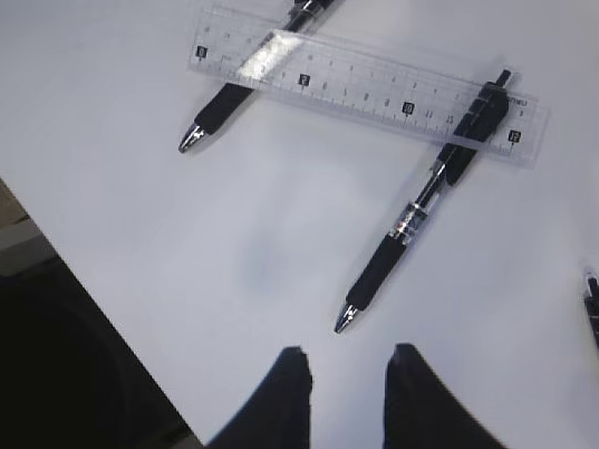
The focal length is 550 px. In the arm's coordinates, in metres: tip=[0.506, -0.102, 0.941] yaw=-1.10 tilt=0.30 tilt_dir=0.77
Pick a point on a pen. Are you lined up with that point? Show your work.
Pen: pixel (488, 111)
Going straight down, the gripper lands at: (364, 253)
Error right in the image ≈ 0.058 m
Error up in the image ≈ 0.068 m
Image right, in the arm's axes = (cos(yaw), sin(yaw)) = (cos(-1.10), sin(-1.10)) = (0.454, -0.891)
Image up, in the arm's axes = (-sin(yaw), cos(yaw)) = (0.891, 0.454)
Move = error right × image right + error up × image up = 0.058 × (0.454, -0.891) + 0.068 × (0.891, 0.454) = (0.087, -0.021) m
New position = tip + move = (0.506, -0.102) + (0.087, -0.021) = (0.593, -0.123) m
Distance to move = √(0.087² + (-0.021)²) = 0.089 m
Lined up (within 0.02 m)? 0.089 ≥ 0.02, so no
